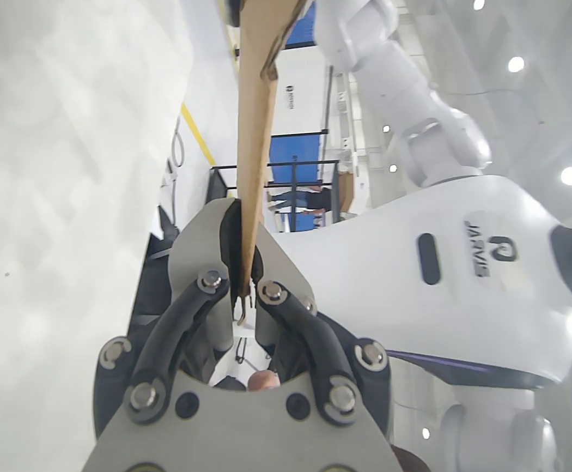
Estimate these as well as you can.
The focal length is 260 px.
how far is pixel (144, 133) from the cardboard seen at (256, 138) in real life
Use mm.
374 mm

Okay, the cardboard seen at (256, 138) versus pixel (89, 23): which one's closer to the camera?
The cardboard seen at (256, 138)

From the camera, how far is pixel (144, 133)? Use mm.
359 mm

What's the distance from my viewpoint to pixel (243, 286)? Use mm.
115 mm

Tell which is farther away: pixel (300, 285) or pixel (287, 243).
Pixel (287, 243)

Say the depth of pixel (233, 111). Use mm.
2797 mm

